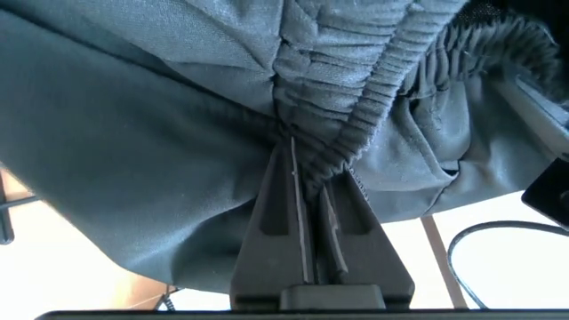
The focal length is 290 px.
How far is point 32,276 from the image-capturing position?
100.5cm

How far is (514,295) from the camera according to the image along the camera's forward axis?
1203 millimetres

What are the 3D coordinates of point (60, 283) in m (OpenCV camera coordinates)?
(-0.804, 0.449, 1.023)

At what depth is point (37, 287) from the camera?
1000 mm

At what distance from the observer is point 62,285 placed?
1.022m

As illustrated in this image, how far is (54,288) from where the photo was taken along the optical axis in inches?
39.85

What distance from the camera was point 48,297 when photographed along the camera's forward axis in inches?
39.36

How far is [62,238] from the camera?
1071 millimetres

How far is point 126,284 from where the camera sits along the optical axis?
1.085 metres

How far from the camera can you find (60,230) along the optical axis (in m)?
1.075

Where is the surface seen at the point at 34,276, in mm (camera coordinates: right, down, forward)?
(-884, 419, 1005)
